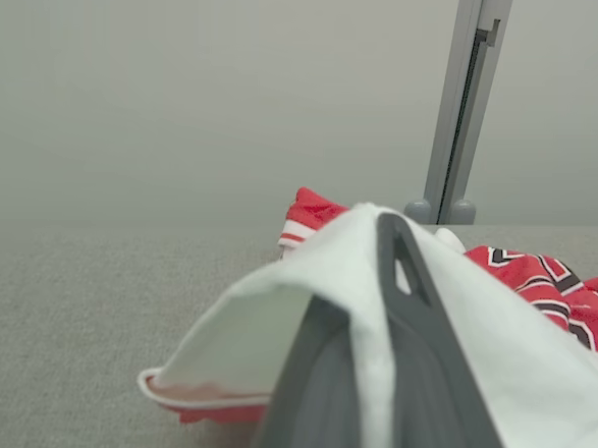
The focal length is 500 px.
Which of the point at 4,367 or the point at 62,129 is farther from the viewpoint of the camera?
the point at 62,129

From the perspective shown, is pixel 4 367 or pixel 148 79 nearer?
pixel 4 367

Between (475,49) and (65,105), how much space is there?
19.87 inches

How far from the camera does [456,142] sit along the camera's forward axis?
0.673m

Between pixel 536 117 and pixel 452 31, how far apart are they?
6.92 inches

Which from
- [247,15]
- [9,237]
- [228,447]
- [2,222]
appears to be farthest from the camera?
[2,222]

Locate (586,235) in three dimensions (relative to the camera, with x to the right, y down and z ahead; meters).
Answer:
(0.261, 0.013, 0.420)

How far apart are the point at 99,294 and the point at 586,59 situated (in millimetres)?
623

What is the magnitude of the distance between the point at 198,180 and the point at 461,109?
365 millimetres

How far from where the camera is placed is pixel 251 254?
14.54 inches

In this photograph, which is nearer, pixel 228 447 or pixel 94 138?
pixel 228 447

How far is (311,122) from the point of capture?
0.640 metres

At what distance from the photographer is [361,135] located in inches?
25.62

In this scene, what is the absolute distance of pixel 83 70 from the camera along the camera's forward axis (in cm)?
60.4

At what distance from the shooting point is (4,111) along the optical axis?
62.7 centimetres

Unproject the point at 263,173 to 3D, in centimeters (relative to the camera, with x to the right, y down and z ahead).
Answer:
(-4.6, -6.5, 67.6)

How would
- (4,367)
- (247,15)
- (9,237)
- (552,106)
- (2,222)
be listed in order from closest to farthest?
(4,367) < (9,237) < (247,15) < (552,106) < (2,222)

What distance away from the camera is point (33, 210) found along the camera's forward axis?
694 mm

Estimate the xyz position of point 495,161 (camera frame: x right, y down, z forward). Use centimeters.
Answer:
(27.9, -8.8, 67.5)

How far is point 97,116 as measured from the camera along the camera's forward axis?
63.2 centimetres

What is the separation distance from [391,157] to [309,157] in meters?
0.112

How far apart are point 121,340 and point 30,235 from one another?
0.505 feet

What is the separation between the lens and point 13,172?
0.667 meters
